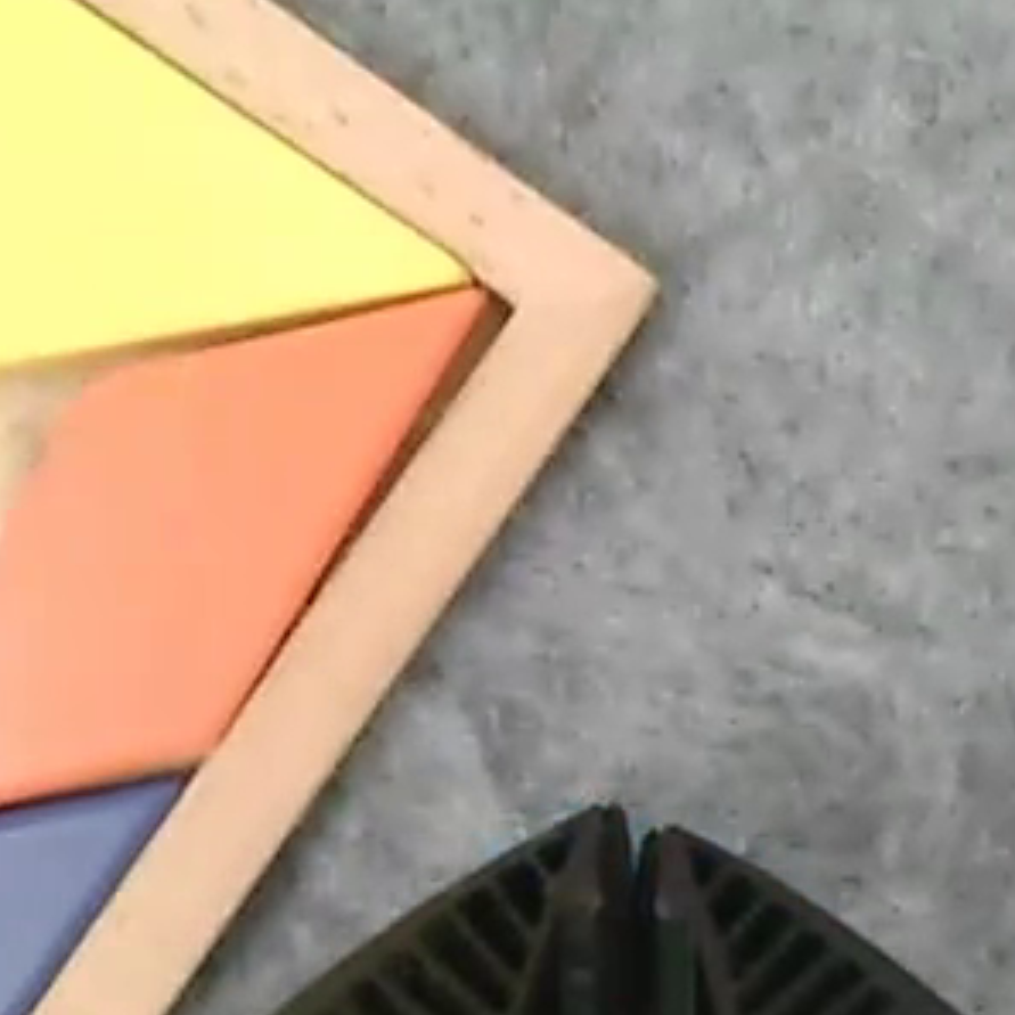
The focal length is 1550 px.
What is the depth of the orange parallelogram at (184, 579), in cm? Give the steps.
Physical size ≈ 2.8 cm
Edges: (25, 475), (282, 643)
Apparent size = √((282 - 25)² + (643 - 475)²) = 307 px
Distance from the camera = focal length × physical size / apparent size = 1550 × 2.8 / 307 = 14.1 cm
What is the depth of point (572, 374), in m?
0.149
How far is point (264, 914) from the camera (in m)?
0.156
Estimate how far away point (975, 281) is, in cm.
16.2
